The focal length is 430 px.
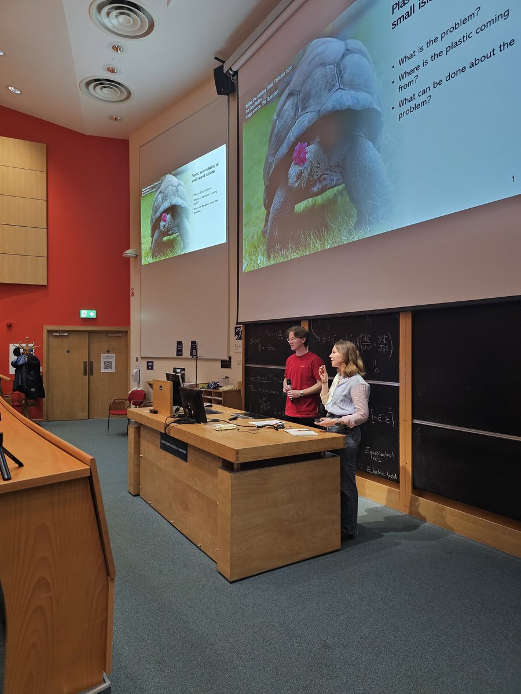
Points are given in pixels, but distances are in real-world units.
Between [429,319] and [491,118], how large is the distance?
1.42m

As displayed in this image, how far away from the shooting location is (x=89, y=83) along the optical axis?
6.92 meters

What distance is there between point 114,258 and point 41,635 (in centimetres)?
814

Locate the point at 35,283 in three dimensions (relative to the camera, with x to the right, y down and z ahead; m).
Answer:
(-4.22, -1.19, 8.02)

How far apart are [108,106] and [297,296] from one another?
5.57m

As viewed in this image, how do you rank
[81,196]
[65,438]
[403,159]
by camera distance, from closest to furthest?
[403,159] → [65,438] → [81,196]

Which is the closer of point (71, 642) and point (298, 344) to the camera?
point (71, 642)

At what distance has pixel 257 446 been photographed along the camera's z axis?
2490mm

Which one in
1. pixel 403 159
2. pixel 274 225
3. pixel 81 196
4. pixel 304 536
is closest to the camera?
pixel 304 536

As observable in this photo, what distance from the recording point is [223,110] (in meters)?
6.30

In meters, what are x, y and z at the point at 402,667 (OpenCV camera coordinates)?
(0.59, 1.33, 1.78)

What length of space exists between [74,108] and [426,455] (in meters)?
8.14

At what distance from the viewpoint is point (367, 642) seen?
1933mm

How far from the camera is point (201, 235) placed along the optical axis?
6773mm

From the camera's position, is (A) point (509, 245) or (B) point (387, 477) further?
(B) point (387, 477)

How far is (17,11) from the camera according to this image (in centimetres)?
551

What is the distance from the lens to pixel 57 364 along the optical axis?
8.33 meters

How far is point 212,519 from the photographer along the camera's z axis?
2744 millimetres

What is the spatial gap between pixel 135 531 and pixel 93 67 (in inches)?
264

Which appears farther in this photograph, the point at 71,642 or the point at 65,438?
the point at 65,438

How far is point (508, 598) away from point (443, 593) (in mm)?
338

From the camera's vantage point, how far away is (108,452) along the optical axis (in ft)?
18.8

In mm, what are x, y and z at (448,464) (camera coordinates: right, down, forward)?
(1415, 883, 3219)
